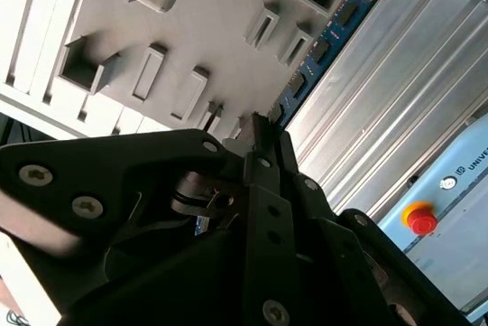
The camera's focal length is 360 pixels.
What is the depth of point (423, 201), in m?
0.40
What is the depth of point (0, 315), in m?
1.67
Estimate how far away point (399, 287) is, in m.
0.10
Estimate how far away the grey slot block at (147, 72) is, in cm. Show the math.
Real span ~ 5.7 cm
Endpoints: (138, 98), (158, 46)
Apparent span = sqrt((158 - 138)**2 + (98 - 46)**2) = 56 px
Depth = focal length * real span / apparent span = 360 * 5.7 / 56 = 36.6 cm
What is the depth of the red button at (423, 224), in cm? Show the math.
Real span ~ 3.0 cm
Endpoints: (415, 209), (429, 233)
Apparent span = sqrt((429 - 415)**2 + (233 - 209)**2) = 28 px
Depth = focal length * real span / apparent span = 360 * 3.0 / 28 = 38.6 cm
